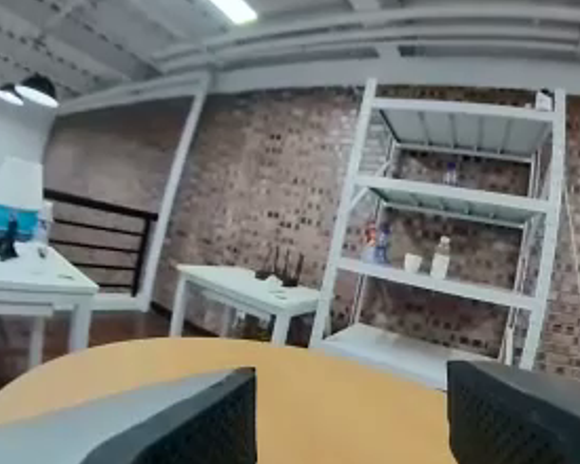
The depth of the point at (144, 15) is 2.96 m.
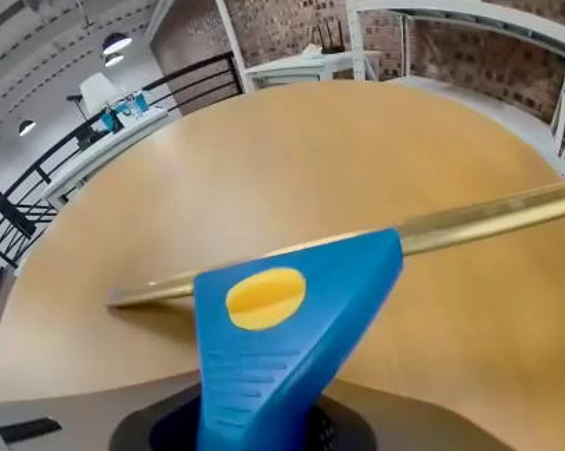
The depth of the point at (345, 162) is 0.25 m.
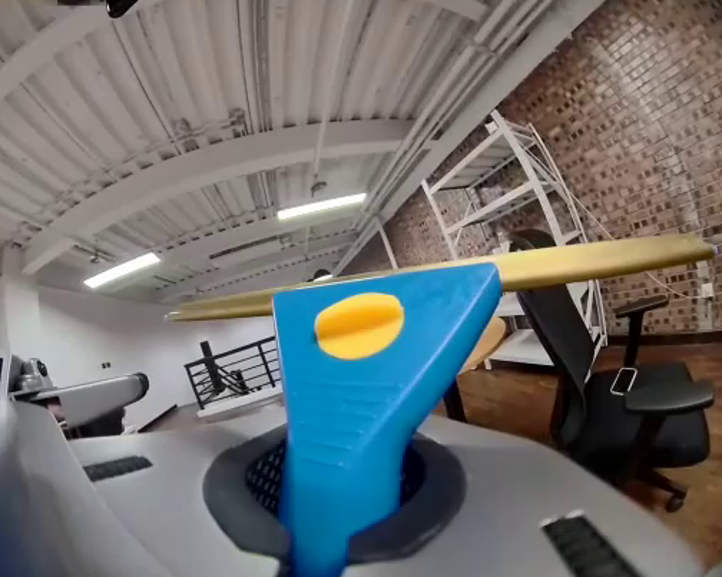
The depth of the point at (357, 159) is 2.89 m.
